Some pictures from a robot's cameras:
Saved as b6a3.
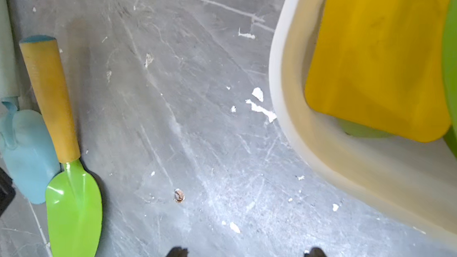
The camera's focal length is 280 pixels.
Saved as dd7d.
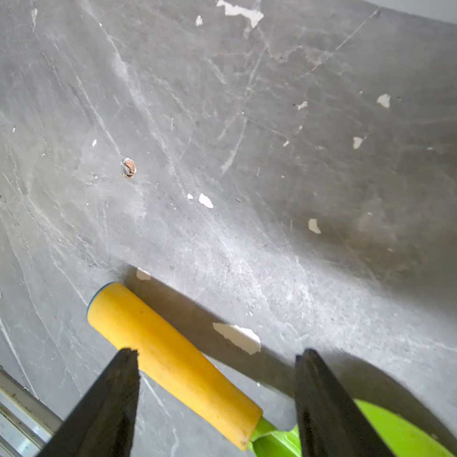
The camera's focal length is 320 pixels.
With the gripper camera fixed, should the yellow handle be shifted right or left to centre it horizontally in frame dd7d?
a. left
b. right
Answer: b. right
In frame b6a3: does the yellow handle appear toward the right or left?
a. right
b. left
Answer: b. left
